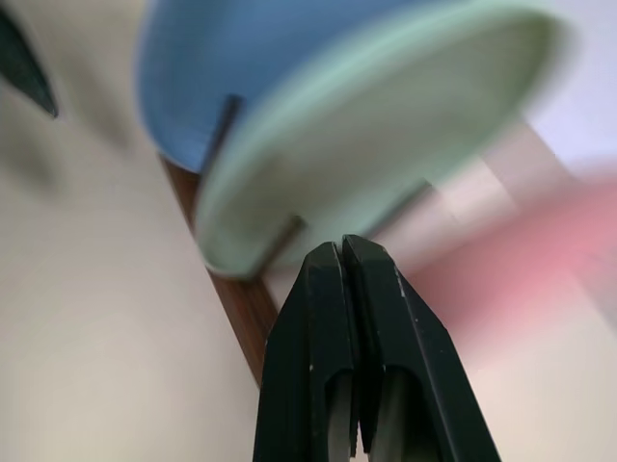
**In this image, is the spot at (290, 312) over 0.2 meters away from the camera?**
no

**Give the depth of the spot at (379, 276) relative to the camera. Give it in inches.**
2.8 inches

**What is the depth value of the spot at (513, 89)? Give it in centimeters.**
16.3 centimeters

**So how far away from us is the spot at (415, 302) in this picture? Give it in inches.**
2.7 inches

